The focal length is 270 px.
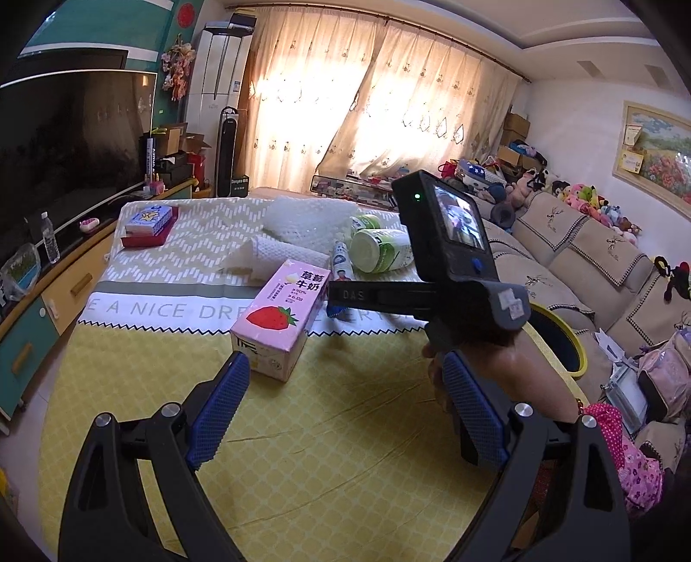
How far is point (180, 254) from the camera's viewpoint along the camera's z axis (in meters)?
0.303

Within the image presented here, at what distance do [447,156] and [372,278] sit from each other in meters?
2.921

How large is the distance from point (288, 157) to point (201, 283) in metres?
2.749

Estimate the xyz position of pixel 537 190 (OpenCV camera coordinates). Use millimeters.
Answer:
(1840, -892, 1898)

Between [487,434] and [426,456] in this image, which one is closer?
[487,434]

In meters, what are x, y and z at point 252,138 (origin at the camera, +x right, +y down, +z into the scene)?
(-0.974, -1.591, 2.442)

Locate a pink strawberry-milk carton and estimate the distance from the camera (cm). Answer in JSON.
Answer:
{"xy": [281, 315], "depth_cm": 20.5}

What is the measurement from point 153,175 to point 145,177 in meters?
0.068

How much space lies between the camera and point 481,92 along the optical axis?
2.089 m

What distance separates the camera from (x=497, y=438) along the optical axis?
2.30 inches

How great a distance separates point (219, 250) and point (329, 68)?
2782mm

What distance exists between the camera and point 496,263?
1456 mm

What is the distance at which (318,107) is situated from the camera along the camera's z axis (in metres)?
2.317

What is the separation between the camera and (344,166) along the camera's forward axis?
8.920 feet

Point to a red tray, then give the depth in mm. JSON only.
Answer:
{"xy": [147, 241], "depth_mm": 293}

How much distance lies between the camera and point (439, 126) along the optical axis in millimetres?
2406

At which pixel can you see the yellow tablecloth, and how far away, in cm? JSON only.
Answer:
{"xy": [302, 432], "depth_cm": 16.5}

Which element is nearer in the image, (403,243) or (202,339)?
(202,339)

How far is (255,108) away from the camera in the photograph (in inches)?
88.99

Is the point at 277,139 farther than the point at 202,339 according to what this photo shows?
Yes
